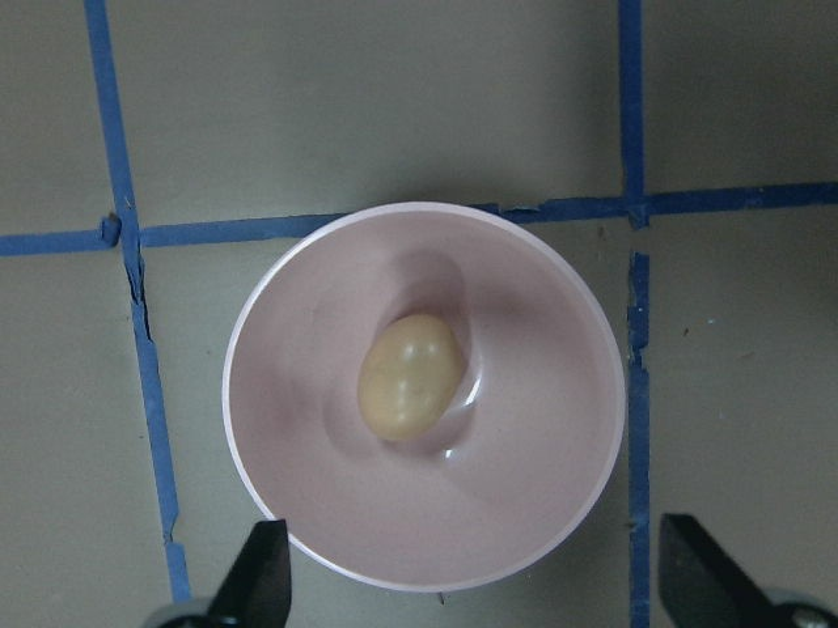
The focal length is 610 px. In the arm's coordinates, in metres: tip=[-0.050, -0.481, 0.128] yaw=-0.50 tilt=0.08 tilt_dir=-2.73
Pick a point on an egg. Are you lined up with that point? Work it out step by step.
Egg: pixel (414, 365)
Going straight down, the gripper lands at: (462, 391)
Offset right in the picture ≈ -0.021 m
Offset up in the picture ≈ 0.019 m
Picture right, in the arm's axes = (cos(yaw), sin(yaw)) = (cos(-0.50), sin(-0.50)) = (0.878, -0.479)
Picture up, in the arm's axes = (-sin(yaw), cos(yaw)) = (0.479, 0.878)
Move = offset right · picture right + offset up · picture up = -0.021 · (0.878, -0.479) + 0.019 · (0.479, 0.878) = (-0.009, 0.027) m
New position = tip + move = (-0.050, -0.481) + (-0.009, 0.027) = (-0.059, -0.454) m
Length of the move = √((-0.009)² + 0.027²) = 0.028 m
Lined up (within 0.02 m)? 0.028 ≥ 0.02, so no
